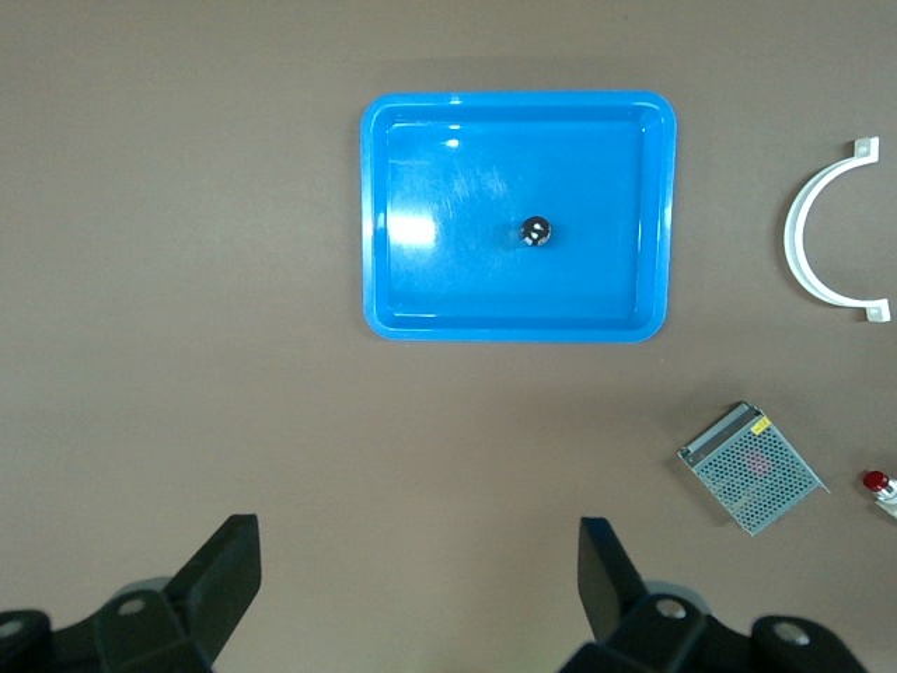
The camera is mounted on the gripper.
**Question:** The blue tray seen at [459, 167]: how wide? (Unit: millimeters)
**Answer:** 333 millimeters

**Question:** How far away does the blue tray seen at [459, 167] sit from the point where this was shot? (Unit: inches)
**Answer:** 23.8 inches

